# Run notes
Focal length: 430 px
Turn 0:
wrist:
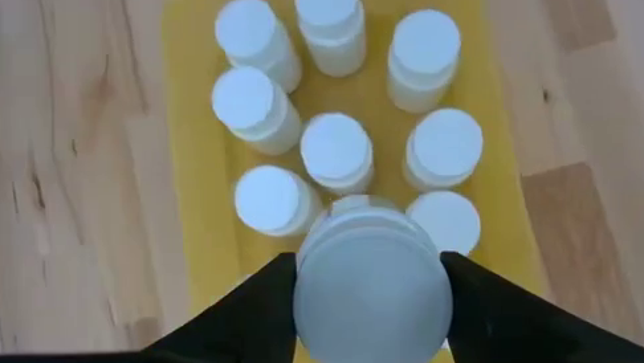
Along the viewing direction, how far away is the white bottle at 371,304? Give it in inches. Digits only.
3.6
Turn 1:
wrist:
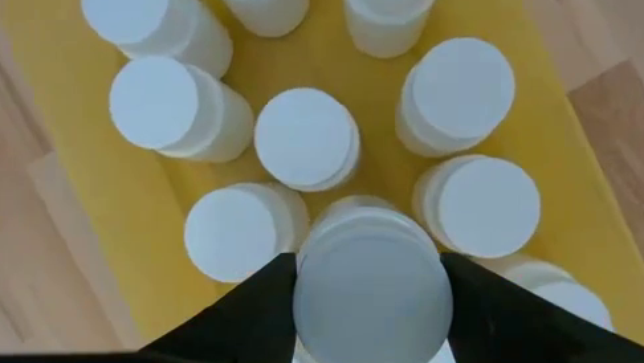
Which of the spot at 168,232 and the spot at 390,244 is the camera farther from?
spot at 168,232
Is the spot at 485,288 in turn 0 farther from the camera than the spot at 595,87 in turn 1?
No.
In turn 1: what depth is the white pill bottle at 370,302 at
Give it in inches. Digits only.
3.6
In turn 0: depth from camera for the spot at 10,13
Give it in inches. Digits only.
14.1
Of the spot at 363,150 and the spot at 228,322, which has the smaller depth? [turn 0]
spot at 228,322
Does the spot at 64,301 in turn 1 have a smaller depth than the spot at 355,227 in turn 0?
No.
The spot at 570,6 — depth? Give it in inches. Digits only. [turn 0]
11.4
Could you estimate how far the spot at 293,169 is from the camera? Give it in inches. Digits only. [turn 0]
11.9
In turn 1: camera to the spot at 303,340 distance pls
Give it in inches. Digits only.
3.6
